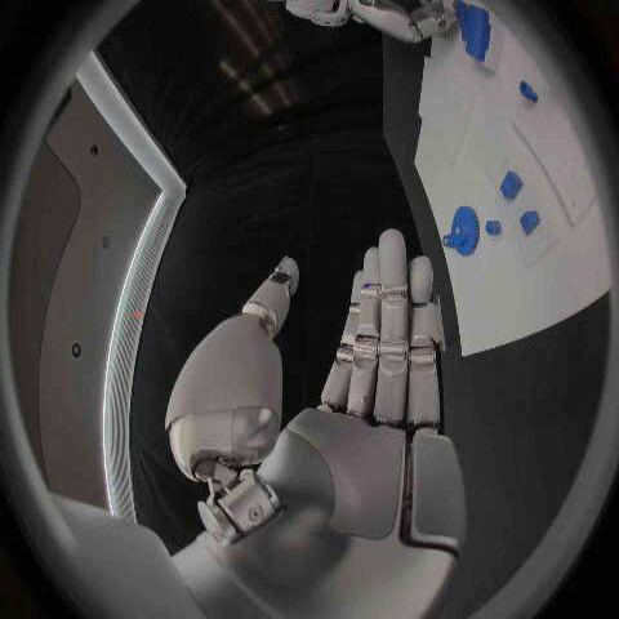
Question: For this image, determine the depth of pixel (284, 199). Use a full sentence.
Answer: Relative to the camera, pixel (284, 199) sits at a depth of 939 mm.

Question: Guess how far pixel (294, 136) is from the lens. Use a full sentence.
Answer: Measured from the camera, pixel (294, 136) is 1091 mm away.

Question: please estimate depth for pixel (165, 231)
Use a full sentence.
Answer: As far as I can tell, pixel (165, 231) is 1254 mm from the camera.

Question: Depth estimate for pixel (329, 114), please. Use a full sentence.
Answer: In this image, the depth of pixel (329, 114) is roughly 955 mm.

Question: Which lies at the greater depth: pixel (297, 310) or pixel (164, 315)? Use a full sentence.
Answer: Of pixel (297, 310) and pixel (164, 315), the one sitting further away is pixel (164, 315).

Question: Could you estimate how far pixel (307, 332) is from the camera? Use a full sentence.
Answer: The distance from the camera to pixel (307, 332) is 718 mm.

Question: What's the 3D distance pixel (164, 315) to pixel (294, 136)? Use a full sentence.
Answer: Going straight from pixel (164, 315) to pixel (294, 136) covers 1440 mm.

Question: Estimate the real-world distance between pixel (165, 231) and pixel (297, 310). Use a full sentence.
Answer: The direct distance between pixel (165, 231) and pixel (297, 310) works out to 1525 mm.

